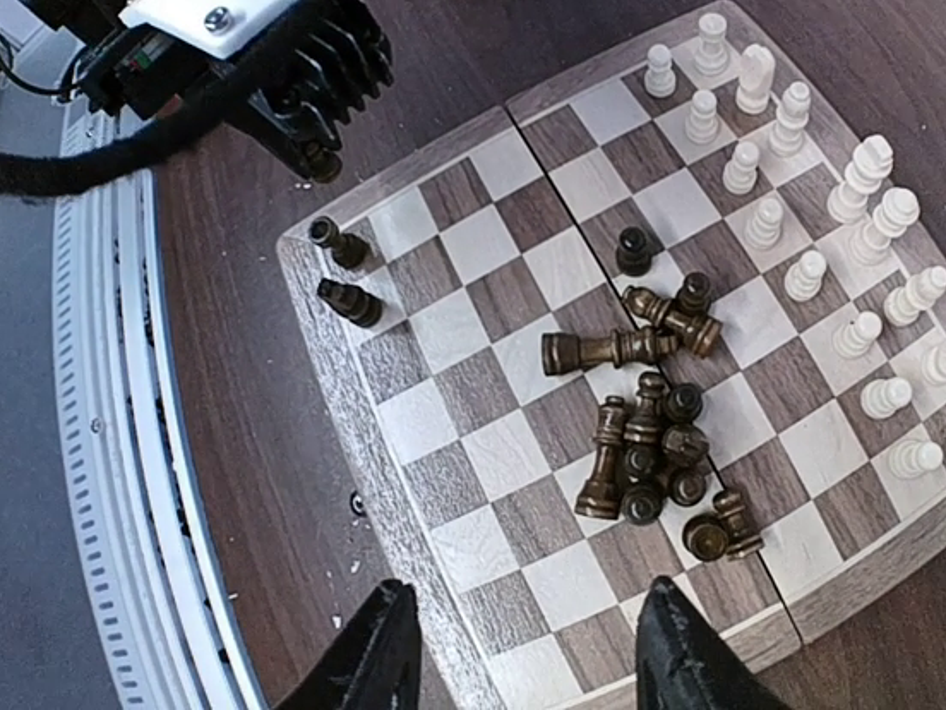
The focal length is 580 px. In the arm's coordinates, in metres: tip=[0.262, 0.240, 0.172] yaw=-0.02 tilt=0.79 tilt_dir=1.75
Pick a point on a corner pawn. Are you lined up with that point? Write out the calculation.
Corner pawn: at (662, 79)
Where the gripper would land if lowered vertically: (591, 545)
Offset right in the image ~ 0.048 m
Offset up in the image ~ 0.206 m
Image right, in the arm's axes = (cos(yaw), sin(yaw)) = (cos(-0.02), sin(-0.02)) = (1.000, -0.020)
Image up, in the arm's axes = (-sin(yaw), cos(yaw)) = (0.020, 1.000)
Move = offset right * image right + offset up * image up = 0.048 * (1.000, -0.020) + 0.206 * (0.020, 1.000) = (0.052, 0.205) m
Target = tip + move = (0.262, 0.240) + (0.052, 0.205) = (0.314, 0.445) m
Length of the move = sqrt(0.052**2 + 0.205**2) = 0.211 m
Lined up (within 0.02 m)? 0.211 >= 0.02, so no
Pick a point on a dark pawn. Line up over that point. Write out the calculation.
Dark pawn: at (348, 299)
Where the gripper would land if lowered vertically: (591, 545)
Offset right in the image ~ -0.096 m
Offset up in the image ~ 0.102 m
Image right, in the arm's axes = (cos(yaw), sin(yaw)) = (cos(-0.02), sin(-0.02)) = (1.000, -0.020)
Image up, in the arm's axes = (-sin(yaw), cos(yaw)) = (0.020, 1.000)
Move = offset right * image right + offset up * image up = -0.096 * (1.000, -0.020) + 0.102 * (0.020, 1.000) = (-0.094, 0.104) m
Target = tip + move = (0.262, 0.240) + (-0.094, 0.104) = (0.168, 0.344) m
Length of the move = sqrt((-0.094)**2 + 0.104**2) = 0.140 m
Lined up before moving (within 0.02 m)? 0.140 >= 0.02, so no
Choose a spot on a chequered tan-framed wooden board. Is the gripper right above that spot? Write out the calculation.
Chequered tan-framed wooden board: at (490, 228)
Where the gripper would land if lowered vertically: (591, 545)
Offset right in the image ~ -0.040 m
Offset up in the image ~ 0.141 m
Image right, in the arm's axes = (cos(yaw), sin(yaw)) = (cos(-0.02), sin(-0.02)) = (1.000, -0.020)
Image up, in the arm's axes = (-sin(yaw), cos(yaw)) = (0.020, 1.000)
Move = offset right * image right + offset up * image up = -0.040 * (1.000, -0.020) + 0.141 * (0.020, 1.000) = (-0.037, 0.142) m
Target = tip + move = (0.262, 0.240) + (-0.037, 0.142) = (0.225, 0.382) m
Length of the move = sqrt((-0.037)**2 + 0.142**2) = 0.147 m
Lined up (within 0.02 m)? 0.147 >= 0.02, so no
